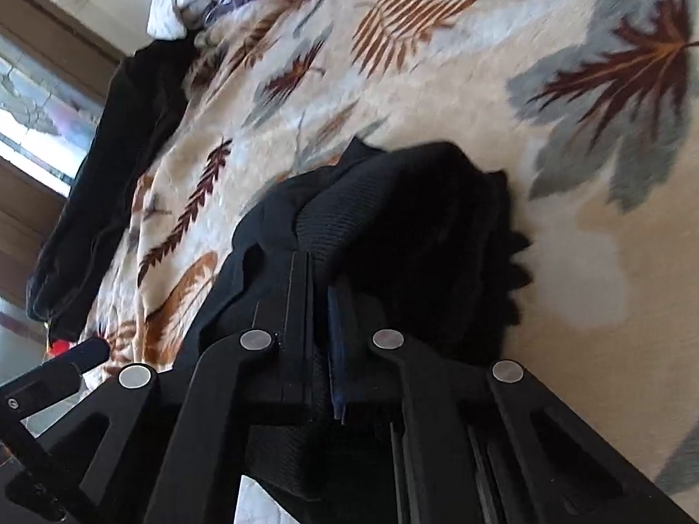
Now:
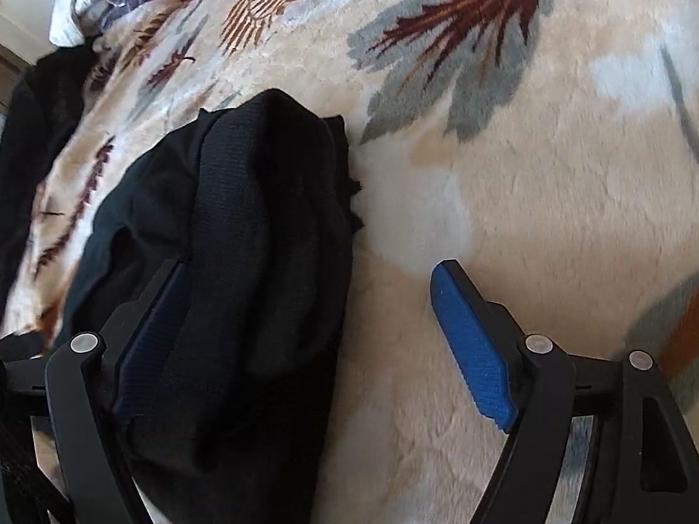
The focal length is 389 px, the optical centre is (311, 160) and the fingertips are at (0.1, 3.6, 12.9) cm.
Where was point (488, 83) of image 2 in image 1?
[646, 159]
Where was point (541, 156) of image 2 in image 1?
[687, 236]
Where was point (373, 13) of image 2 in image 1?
[530, 59]
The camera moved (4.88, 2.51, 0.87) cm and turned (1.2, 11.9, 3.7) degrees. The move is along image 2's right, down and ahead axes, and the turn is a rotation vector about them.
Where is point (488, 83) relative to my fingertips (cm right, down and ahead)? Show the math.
Match in image 1: (646, 159)
Lens distortion: large, but it has little effect on this depth
Without the rotation = (646, 159) rotated by (-1.2, -11.9, -3.7) degrees = (525, 150)
Disparity in y = 150 - 83 = 67 px
Pixels from centre = 150 - 160 = -10 px
Depth = (focal length · move down - pixels from centre · move ahead) / disparity = (389 · 2.51 - (-10) · 0.87) / 67 = (976.39 - (-8.7)) / 67 = 985.09 / 67 = 14.7 cm
Right of the camera ≈ 7.3 cm
Down from the camera ≈ -3.2 cm
Offset = (right, down, depth) - fingertips = (7.3, -3.2, 14.7) - (0.1, 3.6, 12.9) = (7.2, -6.8, 1.8) cm
Between the fingers? no
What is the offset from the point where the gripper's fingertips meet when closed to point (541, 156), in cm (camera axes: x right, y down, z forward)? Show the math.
Match in image 1: (687, 236)
Lens distortion: too large to triangulate
Depth ≈ 11.5 cm
Right of the camera ≈ 7.8 cm
Down from the camera ≈ -0.1 cm
Offset = (right, down, depth) - fingertips = (7.8, -0.1, 11.5) - (0.1, 3.6, 12.9) = (7.7, -3.7, -1.4) cm
Between the fingers? no
